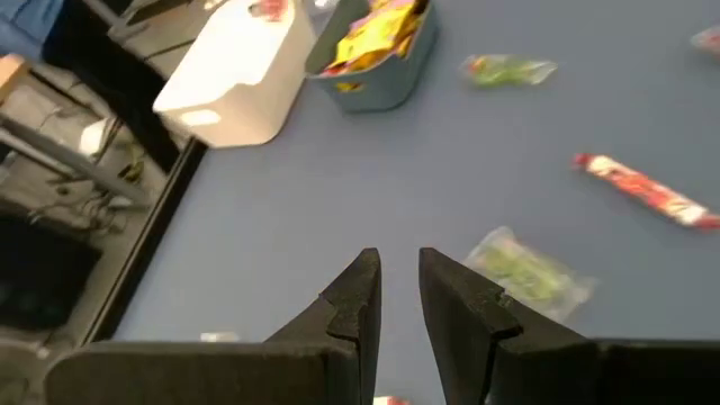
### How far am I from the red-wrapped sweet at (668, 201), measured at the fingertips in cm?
18.9 centimetres.

